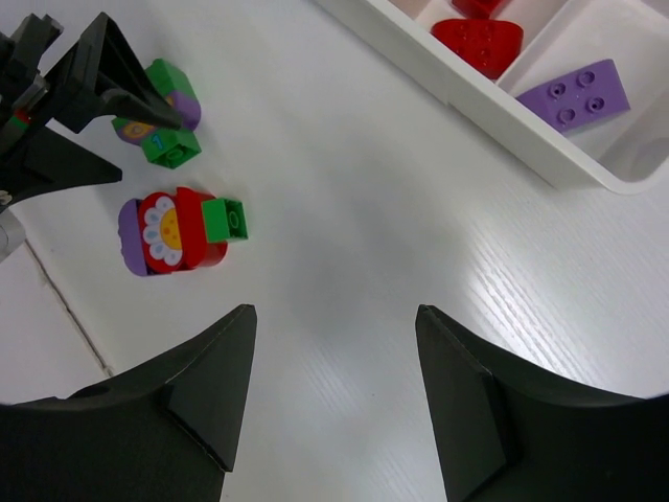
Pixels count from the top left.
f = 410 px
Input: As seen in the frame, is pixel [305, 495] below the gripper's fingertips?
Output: yes
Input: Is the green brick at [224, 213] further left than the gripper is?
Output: yes
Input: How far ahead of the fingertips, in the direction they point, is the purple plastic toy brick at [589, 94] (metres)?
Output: 0.143
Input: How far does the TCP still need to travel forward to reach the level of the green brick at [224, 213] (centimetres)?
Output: 14.4
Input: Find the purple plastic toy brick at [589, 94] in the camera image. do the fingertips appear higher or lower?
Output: lower
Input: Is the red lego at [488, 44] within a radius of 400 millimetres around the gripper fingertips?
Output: yes
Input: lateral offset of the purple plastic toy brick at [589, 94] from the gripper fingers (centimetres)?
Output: right: 14.8
